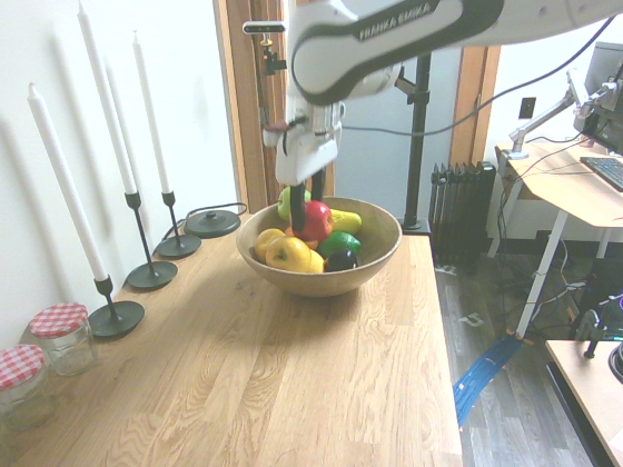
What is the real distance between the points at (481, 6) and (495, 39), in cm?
4.7
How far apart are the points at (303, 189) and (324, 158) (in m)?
0.081
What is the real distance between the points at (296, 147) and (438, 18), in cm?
26.1
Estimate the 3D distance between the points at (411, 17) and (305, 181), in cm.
31.1
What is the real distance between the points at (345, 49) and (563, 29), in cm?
23.0
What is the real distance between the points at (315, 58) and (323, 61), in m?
0.011
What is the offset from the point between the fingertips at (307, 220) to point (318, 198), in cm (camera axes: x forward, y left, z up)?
0.6, -2.1, 4.2
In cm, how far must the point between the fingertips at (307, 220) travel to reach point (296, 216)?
5.0
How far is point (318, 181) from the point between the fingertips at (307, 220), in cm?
7.4
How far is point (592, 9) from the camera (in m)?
0.430
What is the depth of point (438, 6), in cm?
46.7
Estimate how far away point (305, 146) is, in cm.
69.3
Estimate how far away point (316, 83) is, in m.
0.559
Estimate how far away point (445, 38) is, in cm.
47.4
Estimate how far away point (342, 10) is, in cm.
63.9
